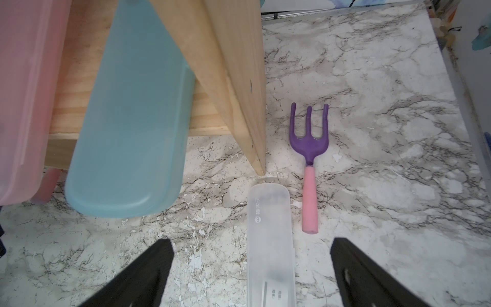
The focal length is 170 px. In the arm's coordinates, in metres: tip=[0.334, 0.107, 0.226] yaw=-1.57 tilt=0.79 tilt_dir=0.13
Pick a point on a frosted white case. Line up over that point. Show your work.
Frosted white case: at (269, 238)
Where the gripper would land: (265, 226)
Error right in the image ≈ 0.006 m
Error up in the image ≈ -0.017 m
Image right, in the arm's axes = (cos(yaw), sin(yaw)) = (cos(-1.57), sin(-1.57)) = (0.001, -1.000)
Image up, in the arm's axes = (-sin(yaw), cos(yaw)) = (1.000, 0.001)
Move = error right × image right + error up × image up = 0.006 × (0.001, -1.000) + (-0.017) × (1.000, 0.001) = (-0.017, -0.006) m
Goal = tip + move = (0.334, 0.107) + (-0.017, -0.006) = (0.317, 0.101) m
Length of the move = √((-0.017)² + (-0.006)²) = 0.018 m
Lined up to begin with (within 0.02 m)? 0.018 < 0.02, so yes
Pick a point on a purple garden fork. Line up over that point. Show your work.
Purple garden fork: at (309, 138)
Where the gripper would land: (265, 226)
Error right in the image ≈ 0.085 m
Error up in the image ≈ 0.146 m
Image right, in the arm's axes = (cos(yaw), sin(yaw)) = (cos(-1.57), sin(-1.57)) = (0.001, -1.000)
Image up, in the arm's axes = (-sin(yaw), cos(yaw)) = (1.000, 0.001)
Move = error right × image right + error up × image up = 0.085 × (0.001, -1.000) + 0.146 × (1.000, 0.001) = (0.146, -0.085) m
Goal = tip + move = (0.334, 0.107) + (0.146, -0.085) = (0.480, 0.022) m
Length of the move = √(0.146² + (-0.085)²) = 0.169 m
Lined up to begin with (within 0.02 m)? 0.169 ≥ 0.02, so no
